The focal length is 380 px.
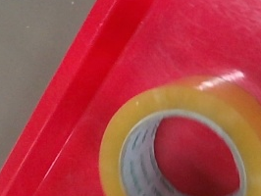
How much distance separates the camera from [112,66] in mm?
296

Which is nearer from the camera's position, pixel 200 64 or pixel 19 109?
pixel 200 64

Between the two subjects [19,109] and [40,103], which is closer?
[40,103]

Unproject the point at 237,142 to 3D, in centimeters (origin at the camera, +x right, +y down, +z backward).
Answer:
(6.1, 2.6, -21.2)

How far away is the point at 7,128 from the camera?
14.16 inches

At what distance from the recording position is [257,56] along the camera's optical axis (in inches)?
9.56

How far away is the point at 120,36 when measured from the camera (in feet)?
0.91

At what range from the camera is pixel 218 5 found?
24.9 centimetres

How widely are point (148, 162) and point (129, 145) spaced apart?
0.117 feet

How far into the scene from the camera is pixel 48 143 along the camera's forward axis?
32.0cm

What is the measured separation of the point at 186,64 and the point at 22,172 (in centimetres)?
16.1

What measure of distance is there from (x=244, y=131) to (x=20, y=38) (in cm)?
21.0

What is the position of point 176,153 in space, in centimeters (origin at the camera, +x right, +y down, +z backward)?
(3.5, 4.2, -28.6)

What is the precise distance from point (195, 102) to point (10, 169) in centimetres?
17.9

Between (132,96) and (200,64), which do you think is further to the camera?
(132,96)

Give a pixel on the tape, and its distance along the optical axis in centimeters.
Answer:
[189, 181], 28.6 centimeters

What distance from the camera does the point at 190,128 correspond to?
277mm

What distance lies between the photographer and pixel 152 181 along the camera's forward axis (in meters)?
0.28
